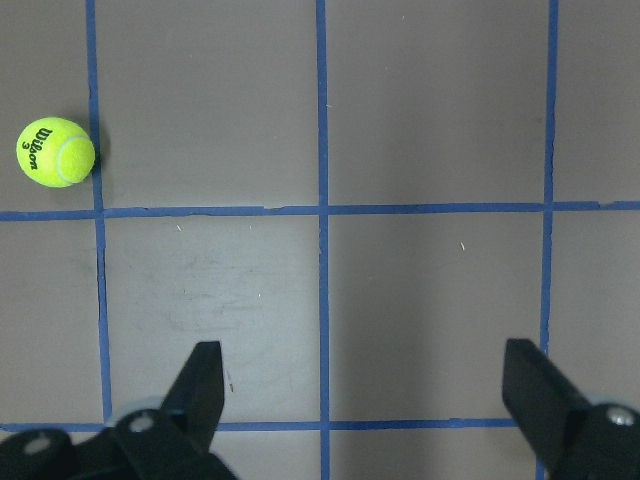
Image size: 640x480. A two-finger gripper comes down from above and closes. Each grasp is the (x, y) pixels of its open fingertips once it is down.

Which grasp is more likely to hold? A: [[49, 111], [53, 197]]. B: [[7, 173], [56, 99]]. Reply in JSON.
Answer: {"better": "A", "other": "slips"}

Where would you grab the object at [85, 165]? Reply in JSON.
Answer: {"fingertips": [[46, 196], [72, 110]]}

